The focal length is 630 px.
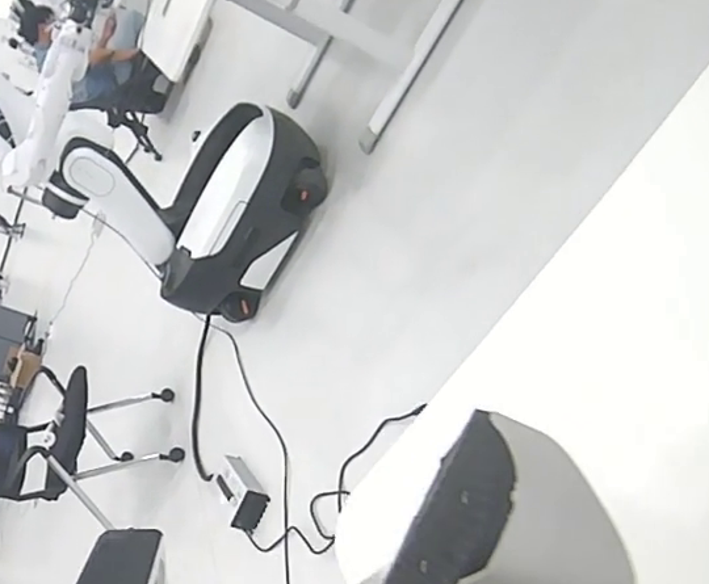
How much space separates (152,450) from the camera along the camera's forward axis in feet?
8.021

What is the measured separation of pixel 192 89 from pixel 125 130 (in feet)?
2.020

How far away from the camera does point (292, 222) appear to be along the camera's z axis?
199.6 cm

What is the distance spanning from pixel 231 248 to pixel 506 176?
0.801m

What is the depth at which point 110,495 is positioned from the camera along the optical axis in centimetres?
266.5

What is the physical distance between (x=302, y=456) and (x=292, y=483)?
80 mm

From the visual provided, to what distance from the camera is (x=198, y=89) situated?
3.525m

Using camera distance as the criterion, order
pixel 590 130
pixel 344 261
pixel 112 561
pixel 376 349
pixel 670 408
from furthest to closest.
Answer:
pixel 344 261 → pixel 376 349 → pixel 590 130 → pixel 670 408 → pixel 112 561

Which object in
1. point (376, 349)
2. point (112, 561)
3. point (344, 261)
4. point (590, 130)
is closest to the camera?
point (112, 561)

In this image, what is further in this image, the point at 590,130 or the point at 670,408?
the point at 590,130

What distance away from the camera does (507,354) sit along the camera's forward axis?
1.682 ft

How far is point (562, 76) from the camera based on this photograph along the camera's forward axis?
4.901 ft

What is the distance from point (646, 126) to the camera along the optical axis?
1.284 m

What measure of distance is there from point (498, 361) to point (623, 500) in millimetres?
144

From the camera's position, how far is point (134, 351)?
9.940ft

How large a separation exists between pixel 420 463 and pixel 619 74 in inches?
42.00

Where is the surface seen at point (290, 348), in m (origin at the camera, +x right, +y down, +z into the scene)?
(-0.187, 0.166, 1.939)

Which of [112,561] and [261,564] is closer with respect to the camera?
[112,561]

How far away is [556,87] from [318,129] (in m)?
0.935

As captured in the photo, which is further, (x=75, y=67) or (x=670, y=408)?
(x=75, y=67)

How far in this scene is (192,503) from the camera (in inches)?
81.52

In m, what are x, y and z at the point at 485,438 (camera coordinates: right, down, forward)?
(0.020, 0.023, 0.104)

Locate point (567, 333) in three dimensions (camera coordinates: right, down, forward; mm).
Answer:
(137, 31, 479)
